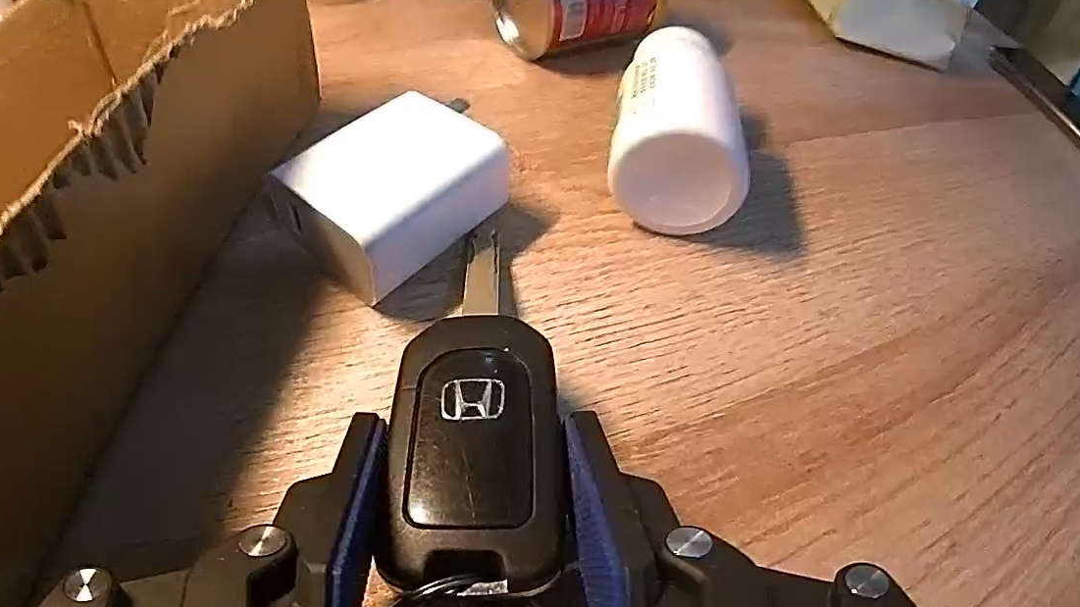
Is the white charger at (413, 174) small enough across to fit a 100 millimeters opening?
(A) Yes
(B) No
A

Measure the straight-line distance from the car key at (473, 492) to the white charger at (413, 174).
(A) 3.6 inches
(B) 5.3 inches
A

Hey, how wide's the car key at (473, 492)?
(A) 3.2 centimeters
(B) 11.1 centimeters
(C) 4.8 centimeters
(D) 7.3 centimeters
A

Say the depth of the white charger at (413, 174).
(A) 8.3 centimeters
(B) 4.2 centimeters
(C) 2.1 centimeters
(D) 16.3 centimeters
D

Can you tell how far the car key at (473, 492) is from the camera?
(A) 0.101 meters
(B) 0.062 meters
A

